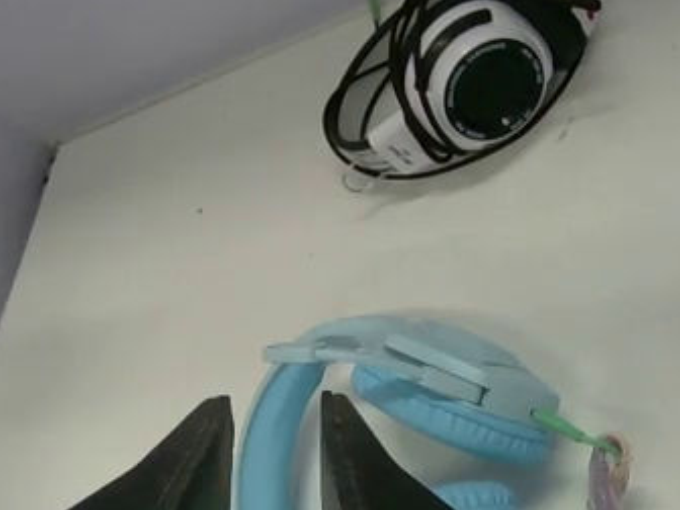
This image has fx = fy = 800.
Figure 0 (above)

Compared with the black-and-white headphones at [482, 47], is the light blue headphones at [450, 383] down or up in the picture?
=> Down.
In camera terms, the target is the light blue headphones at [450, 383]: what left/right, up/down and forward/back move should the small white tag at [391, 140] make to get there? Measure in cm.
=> Right: 1 cm; down: 15 cm; back: 14 cm.
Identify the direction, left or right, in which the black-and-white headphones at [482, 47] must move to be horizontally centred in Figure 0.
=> Left.
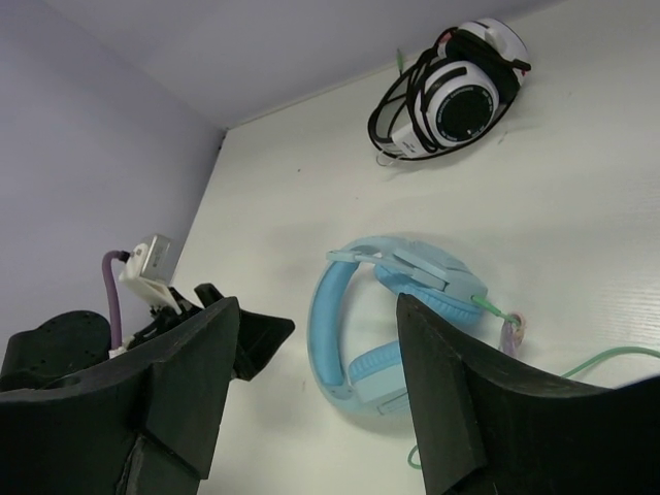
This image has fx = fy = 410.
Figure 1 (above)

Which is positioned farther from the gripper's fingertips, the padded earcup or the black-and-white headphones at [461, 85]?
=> The black-and-white headphones.
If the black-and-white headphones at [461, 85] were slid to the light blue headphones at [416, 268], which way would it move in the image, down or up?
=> Down.
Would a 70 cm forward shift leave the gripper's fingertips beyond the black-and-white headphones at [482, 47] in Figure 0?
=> Yes.
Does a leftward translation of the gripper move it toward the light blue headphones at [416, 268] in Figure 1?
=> No.
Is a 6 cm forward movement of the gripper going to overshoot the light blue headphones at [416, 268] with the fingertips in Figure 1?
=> No.
